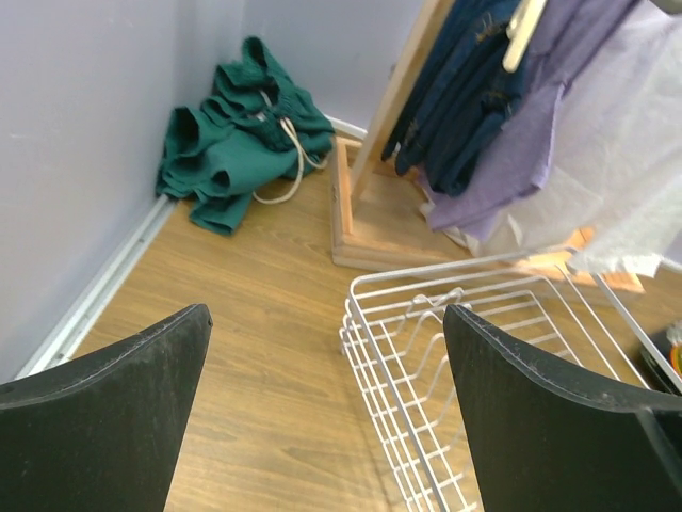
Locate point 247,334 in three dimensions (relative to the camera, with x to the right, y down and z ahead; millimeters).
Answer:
(-116, 88, 503)

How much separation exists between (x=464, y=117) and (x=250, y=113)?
393mm

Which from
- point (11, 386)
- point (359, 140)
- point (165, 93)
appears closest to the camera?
point (11, 386)

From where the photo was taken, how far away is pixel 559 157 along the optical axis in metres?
0.532

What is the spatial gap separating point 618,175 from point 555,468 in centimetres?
50.8

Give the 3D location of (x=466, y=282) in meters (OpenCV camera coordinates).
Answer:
(0.194, 0.033, 0.662)

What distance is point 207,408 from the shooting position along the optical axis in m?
0.439

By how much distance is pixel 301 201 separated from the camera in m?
0.670

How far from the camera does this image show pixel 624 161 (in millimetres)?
465

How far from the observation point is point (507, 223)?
0.614 meters

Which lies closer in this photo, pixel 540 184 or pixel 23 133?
pixel 23 133

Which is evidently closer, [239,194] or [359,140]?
[239,194]

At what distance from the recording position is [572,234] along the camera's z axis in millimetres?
542

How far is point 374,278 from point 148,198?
35.0 centimetres

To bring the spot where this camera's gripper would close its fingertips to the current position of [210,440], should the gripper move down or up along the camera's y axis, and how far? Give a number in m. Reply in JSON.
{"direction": "down", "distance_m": 0.163}

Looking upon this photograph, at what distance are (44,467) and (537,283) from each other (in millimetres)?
718

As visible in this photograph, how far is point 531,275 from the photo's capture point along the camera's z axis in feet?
2.180

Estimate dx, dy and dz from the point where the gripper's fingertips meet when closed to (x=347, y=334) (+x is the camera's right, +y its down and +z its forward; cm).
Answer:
(1.1, 6.9, 35.4)

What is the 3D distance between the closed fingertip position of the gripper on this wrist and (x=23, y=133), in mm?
319

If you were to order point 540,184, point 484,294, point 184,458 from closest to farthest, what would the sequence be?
point 184,458 < point 540,184 < point 484,294

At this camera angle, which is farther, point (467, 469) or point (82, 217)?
point (467, 469)

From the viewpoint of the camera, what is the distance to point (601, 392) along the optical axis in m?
0.072

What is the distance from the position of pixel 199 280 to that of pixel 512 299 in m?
0.491

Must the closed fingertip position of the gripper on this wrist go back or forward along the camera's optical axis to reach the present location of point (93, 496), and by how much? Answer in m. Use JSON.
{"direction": "back", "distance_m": 0.068}

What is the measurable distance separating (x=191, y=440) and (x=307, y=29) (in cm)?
66.4

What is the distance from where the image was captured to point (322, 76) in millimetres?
774

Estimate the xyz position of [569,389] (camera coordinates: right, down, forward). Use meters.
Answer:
(0.040, 0.023, 0.074)
